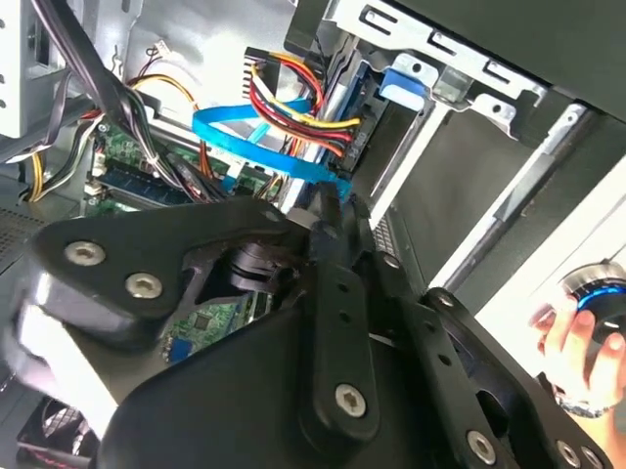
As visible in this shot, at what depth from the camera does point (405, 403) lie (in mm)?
78

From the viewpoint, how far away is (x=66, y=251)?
0.069 meters

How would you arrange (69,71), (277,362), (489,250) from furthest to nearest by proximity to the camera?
(69,71) > (489,250) > (277,362)

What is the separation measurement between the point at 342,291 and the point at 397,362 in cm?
2.0

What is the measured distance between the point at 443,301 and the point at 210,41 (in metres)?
0.255

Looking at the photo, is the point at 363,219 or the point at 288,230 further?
the point at 363,219

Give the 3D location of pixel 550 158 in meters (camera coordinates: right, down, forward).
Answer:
(0.091, -0.028, 0.147)

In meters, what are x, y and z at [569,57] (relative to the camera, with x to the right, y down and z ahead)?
(0.084, -0.057, 0.124)

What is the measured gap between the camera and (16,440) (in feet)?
0.993

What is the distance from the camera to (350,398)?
0.065 meters

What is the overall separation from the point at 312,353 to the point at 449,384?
0.029m

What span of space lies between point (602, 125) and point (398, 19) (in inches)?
3.24

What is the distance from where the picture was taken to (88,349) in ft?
0.214

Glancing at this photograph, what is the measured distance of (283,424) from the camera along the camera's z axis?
63mm

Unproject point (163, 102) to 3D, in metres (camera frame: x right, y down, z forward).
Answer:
(-0.114, -0.101, 0.298)

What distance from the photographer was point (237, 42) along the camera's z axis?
282 millimetres

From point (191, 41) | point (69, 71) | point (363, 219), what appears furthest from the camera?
point (191, 41)

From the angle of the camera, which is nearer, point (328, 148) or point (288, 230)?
point (288, 230)

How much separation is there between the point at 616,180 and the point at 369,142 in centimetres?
29.5

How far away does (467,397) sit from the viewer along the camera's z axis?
0.075 meters

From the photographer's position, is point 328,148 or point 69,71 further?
point 69,71

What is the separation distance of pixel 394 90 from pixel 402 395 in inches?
4.19

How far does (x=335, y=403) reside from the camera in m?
0.062
